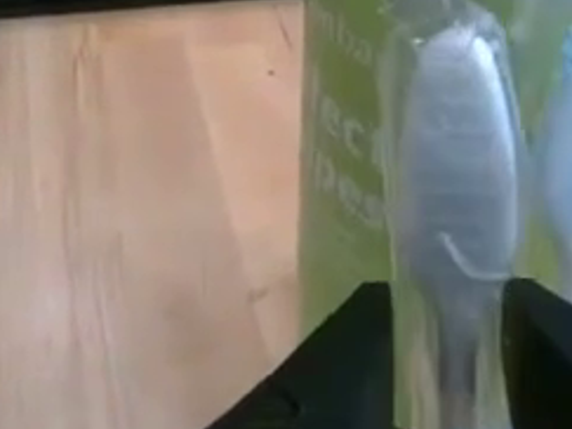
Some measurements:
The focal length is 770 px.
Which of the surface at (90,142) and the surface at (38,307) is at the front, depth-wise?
the surface at (38,307)
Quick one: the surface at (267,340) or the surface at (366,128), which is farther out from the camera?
the surface at (267,340)
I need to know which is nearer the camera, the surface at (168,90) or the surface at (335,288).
the surface at (335,288)
